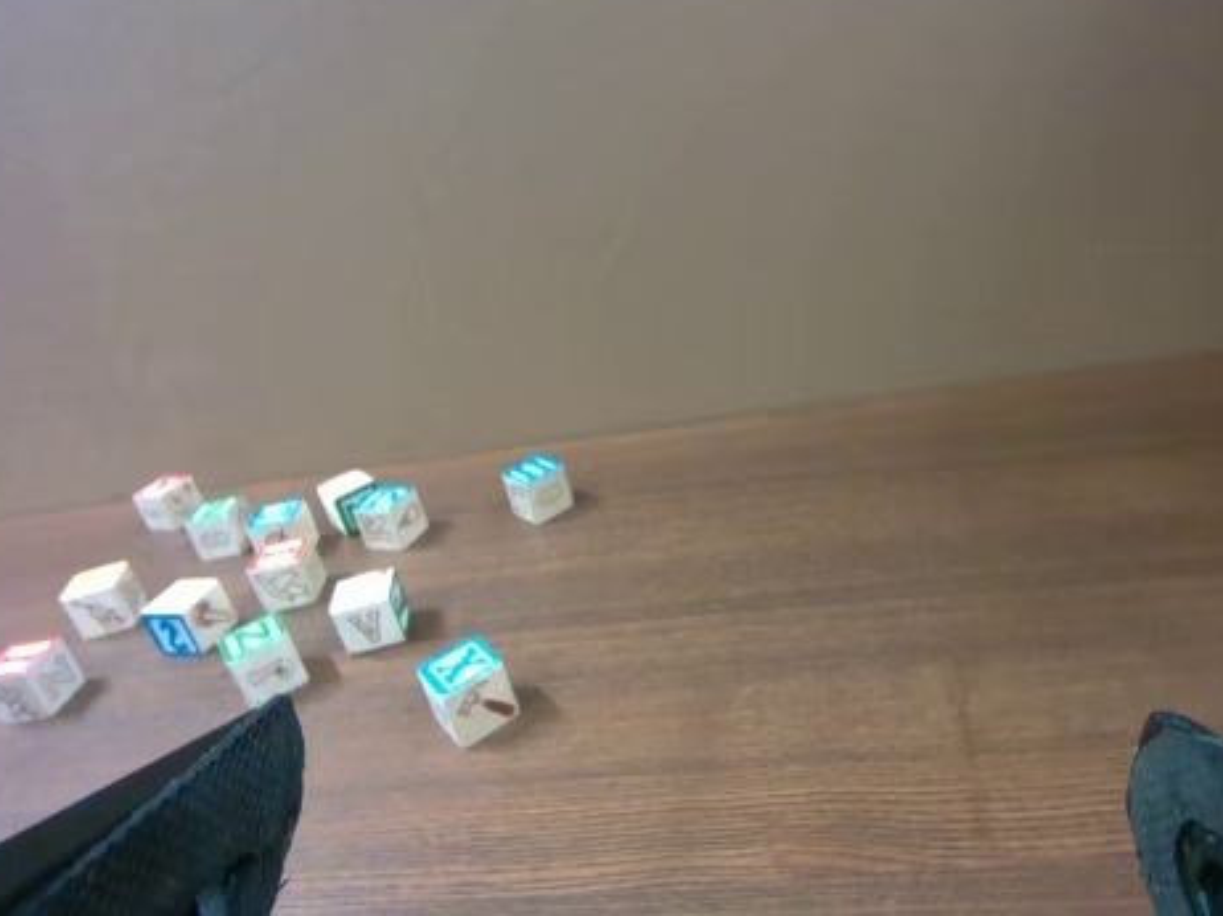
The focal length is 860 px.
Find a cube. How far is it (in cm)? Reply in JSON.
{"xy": [464, 676], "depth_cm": 36.2}
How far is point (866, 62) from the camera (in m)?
0.53
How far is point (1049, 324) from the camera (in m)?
0.60
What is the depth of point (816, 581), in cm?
43.5
